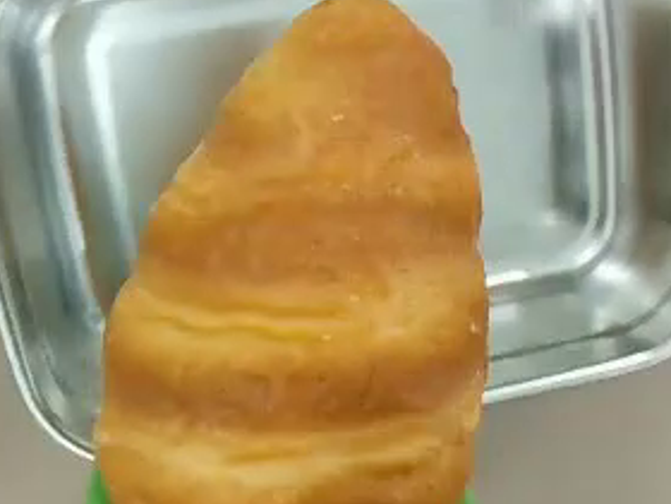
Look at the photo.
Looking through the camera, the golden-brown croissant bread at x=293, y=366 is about 10.4 centimetres away.
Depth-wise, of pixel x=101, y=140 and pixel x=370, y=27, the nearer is pixel x=370, y=27.
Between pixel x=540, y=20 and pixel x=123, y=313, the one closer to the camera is pixel x=123, y=313.
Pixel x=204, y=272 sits 10.8 centimetres from the camera.
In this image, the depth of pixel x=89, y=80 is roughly 22.7 centimetres.
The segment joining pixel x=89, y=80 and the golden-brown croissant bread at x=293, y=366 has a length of 15.0 centimetres.
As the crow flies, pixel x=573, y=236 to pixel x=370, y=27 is 17.0 centimetres.
